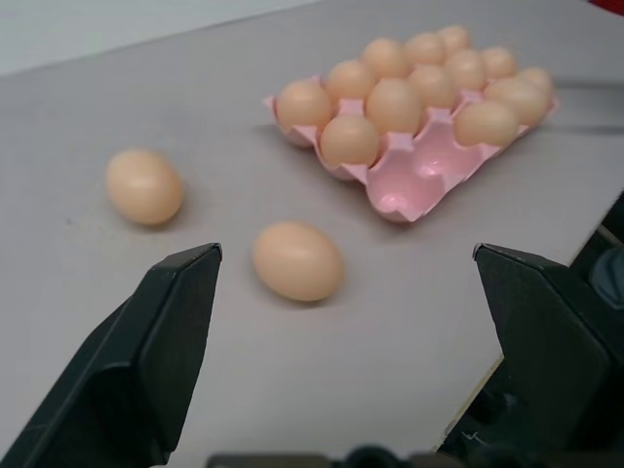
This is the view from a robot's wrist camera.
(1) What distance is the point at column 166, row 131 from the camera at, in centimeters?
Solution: Around 26.7 centimeters.
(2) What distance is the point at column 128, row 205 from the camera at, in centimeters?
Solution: Around 19.4 centimeters.
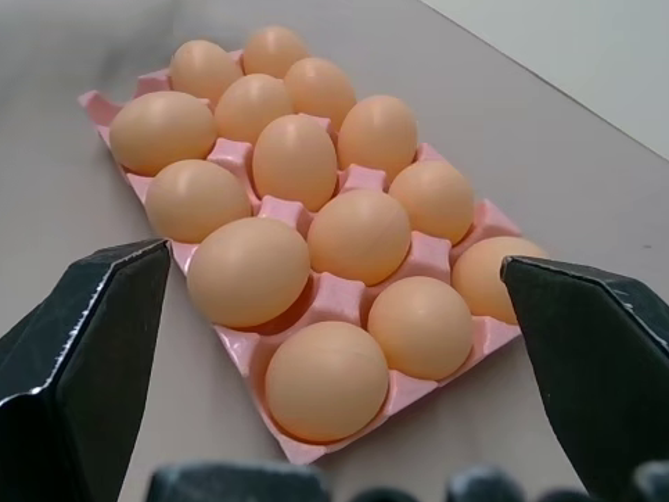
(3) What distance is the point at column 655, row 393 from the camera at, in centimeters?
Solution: Around 6.7 centimeters.
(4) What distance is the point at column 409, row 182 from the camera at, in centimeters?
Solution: Around 24.4 centimeters.
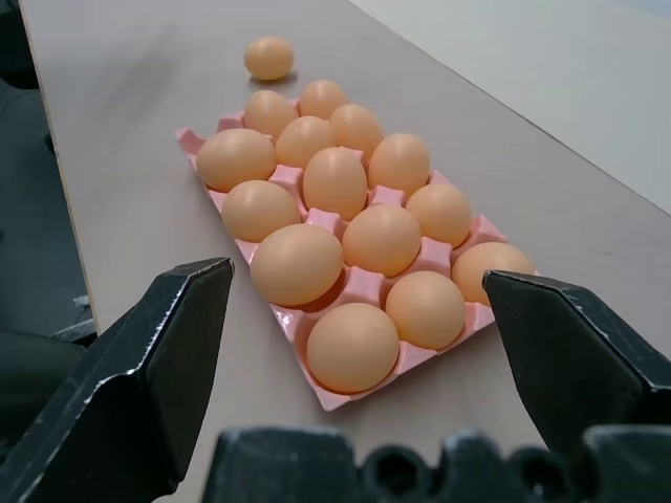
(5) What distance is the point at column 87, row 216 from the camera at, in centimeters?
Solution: Around 28.5 centimeters.
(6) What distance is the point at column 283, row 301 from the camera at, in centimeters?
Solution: Around 20.1 centimeters.
